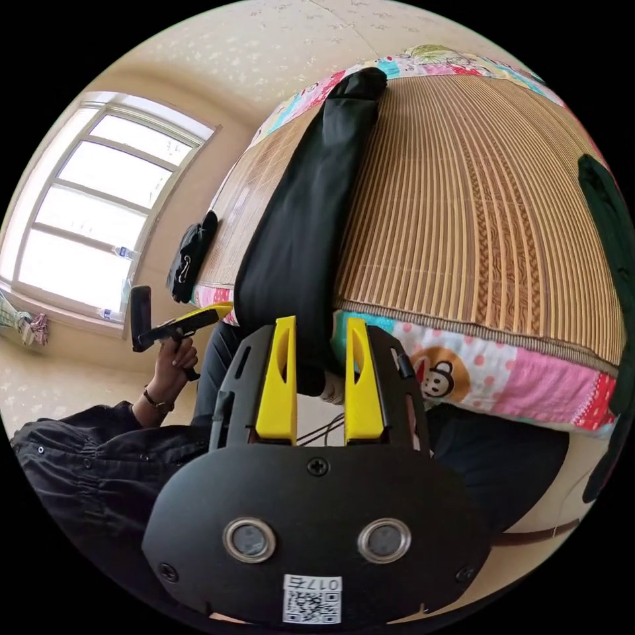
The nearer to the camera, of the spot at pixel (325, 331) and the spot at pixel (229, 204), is the spot at pixel (325, 331).
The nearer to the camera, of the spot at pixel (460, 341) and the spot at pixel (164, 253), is the spot at pixel (460, 341).
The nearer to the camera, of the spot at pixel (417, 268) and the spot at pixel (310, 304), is the spot at pixel (417, 268).
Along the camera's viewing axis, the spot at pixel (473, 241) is 13.2 cm out.
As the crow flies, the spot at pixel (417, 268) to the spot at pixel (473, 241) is 6.7 cm.
